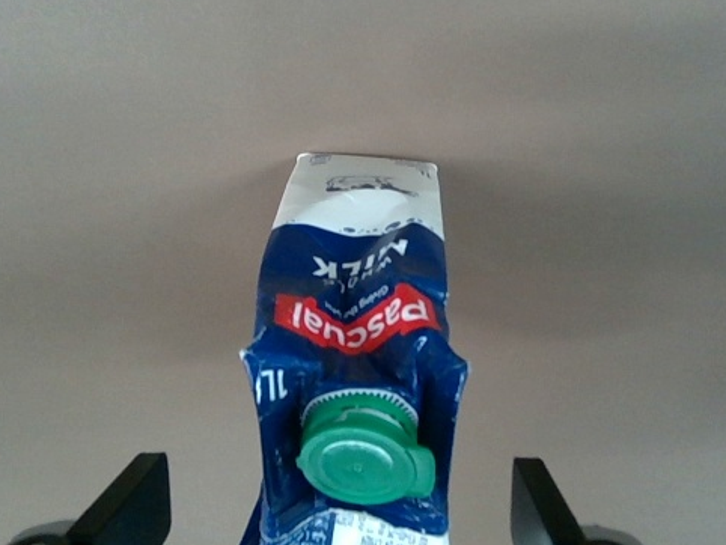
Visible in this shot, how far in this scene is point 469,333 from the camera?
0.355 m

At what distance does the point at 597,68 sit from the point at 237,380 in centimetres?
27.7

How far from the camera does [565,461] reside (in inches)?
15.68

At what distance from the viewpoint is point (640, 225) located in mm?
318

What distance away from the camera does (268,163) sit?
31.2 centimetres

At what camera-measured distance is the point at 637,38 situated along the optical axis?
0.274m

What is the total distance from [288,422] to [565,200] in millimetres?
221

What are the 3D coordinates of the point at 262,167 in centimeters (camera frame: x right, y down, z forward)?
(-5.3, -5.6, 31.3)

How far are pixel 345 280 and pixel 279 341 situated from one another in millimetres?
49

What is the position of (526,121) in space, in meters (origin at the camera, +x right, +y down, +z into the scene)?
(0.084, -0.078, 0.295)

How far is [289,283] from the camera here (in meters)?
0.178

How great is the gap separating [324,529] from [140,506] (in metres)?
0.051

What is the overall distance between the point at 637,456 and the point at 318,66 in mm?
329

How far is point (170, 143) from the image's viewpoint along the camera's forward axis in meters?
0.310

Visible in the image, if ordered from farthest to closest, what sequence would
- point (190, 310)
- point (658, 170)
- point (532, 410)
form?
1. point (532, 410)
2. point (190, 310)
3. point (658, 170)

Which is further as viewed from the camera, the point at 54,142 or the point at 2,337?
the point at 2,337

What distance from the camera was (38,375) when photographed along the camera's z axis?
0.384 m

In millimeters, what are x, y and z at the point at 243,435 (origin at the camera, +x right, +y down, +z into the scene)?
(-81, 110, 399)

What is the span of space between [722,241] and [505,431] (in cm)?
17.8

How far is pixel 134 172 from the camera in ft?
1.042

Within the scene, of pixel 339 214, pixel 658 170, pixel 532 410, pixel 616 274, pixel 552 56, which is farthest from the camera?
pixel 532 410

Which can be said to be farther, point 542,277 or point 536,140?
point 542,277

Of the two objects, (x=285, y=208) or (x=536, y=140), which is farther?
(x=536, y=140)
